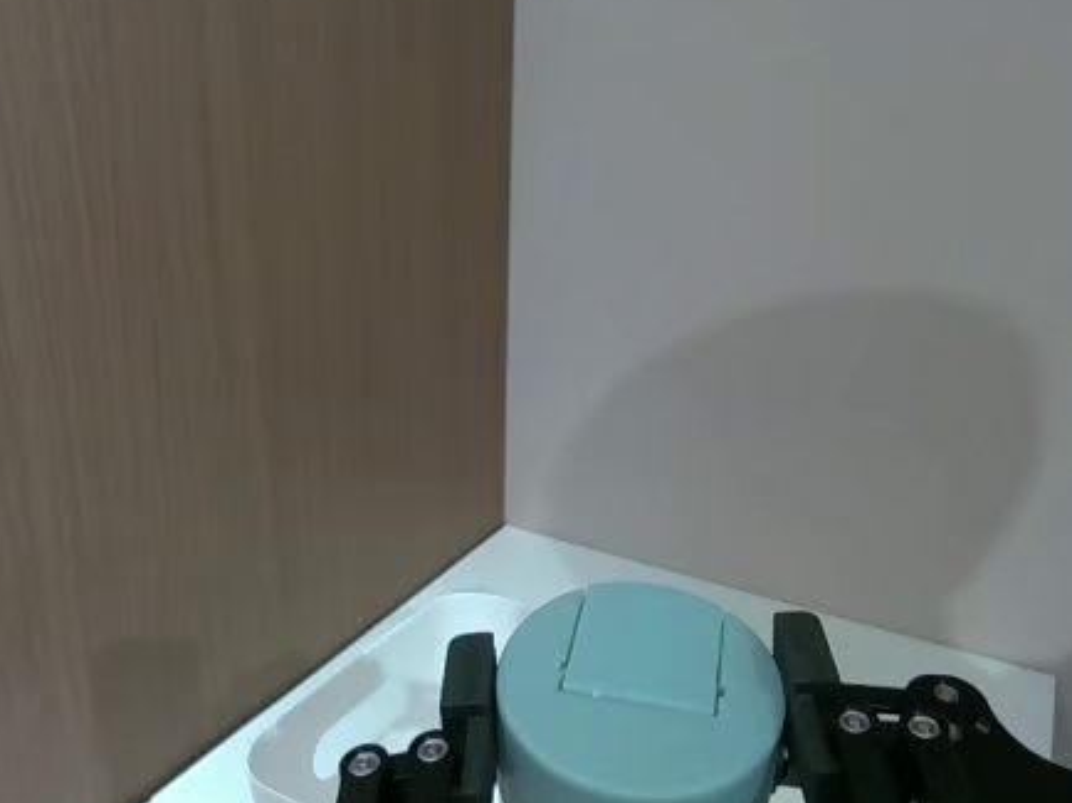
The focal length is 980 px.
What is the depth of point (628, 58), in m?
0.743
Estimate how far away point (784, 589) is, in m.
0.815
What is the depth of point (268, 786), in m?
0.470
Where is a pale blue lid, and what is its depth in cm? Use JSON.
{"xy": [631, 715], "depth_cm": 16.5}
